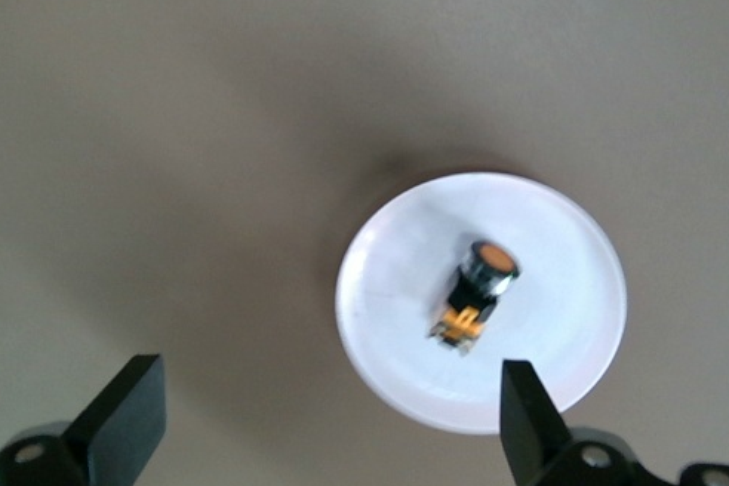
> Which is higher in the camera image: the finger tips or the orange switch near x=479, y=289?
The orange switch near x=479, y=289.
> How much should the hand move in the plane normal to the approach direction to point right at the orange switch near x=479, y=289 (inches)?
3.0 inches right; 1.5 inches down.
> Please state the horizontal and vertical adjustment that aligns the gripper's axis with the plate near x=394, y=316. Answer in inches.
1.0 inches right; 2.9 inches down.
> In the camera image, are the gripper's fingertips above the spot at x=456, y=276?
No.
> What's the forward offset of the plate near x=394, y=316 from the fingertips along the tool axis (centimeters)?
22.7 centimeters.
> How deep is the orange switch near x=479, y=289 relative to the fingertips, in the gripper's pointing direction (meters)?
0.180 meters.
